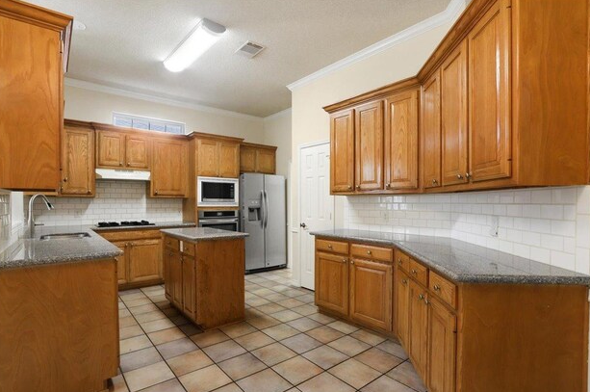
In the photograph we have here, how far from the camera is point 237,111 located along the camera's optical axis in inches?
251

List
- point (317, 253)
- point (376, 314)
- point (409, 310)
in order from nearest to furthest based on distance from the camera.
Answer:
point (409, 310) → point (376, 314) → point (317, 253)

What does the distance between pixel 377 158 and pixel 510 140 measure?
168 cm

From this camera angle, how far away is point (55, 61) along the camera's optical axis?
6.61ft

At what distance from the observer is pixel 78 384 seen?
77.9 inches

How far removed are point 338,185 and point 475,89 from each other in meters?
1.92

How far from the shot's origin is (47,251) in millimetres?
2102

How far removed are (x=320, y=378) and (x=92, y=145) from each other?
4.43 m

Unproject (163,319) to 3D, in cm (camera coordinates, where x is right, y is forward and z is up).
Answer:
(-145, 341, -136)

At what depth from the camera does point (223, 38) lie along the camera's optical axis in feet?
11.5

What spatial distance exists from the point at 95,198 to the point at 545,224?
5.52m

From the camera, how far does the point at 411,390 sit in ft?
6.94

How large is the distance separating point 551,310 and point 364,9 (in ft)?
9.32

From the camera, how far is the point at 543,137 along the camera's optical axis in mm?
1588

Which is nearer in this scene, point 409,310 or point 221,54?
point 409,310

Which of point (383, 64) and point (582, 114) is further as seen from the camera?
point (383, 64)

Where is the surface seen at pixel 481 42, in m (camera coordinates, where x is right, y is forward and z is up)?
(1.12, 1.88, 0.91)

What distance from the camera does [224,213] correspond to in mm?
5476

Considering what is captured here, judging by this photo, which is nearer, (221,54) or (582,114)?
(582,114)

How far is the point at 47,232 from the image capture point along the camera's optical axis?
370 cm

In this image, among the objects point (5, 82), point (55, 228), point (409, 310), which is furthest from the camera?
point (55, 228)

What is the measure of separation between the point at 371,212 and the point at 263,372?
2176 mm

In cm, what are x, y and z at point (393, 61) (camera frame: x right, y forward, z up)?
(113, 361, 155)
